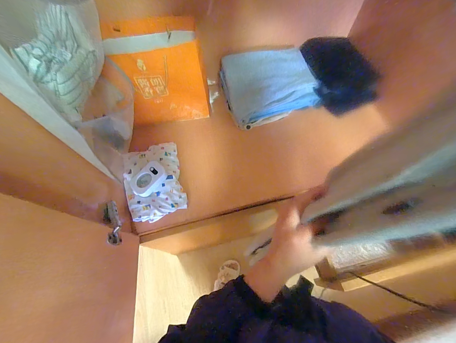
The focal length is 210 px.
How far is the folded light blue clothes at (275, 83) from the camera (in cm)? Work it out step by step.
Edge pixels: (224, 96), (310, 69)
Physical span ≈ 33.6 cm
Span in pixels = √((310 - 224)² + (96 - 69)²) = 90 px
Distance = focal length × physical span / span in pixels = 210 × 33.6 / 90 = 78.4 cm
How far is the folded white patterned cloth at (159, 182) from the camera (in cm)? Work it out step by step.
Edge pixels: (148, 148), (163, 217)
Physical span ≈ 23.2 cm
Span in pixels = √((163 - 148)² + (217 - 148)²) = 71 px
Distance = focal length × physical span / span in pixels = 210 × 23.2 / 71 = 68.6 cm
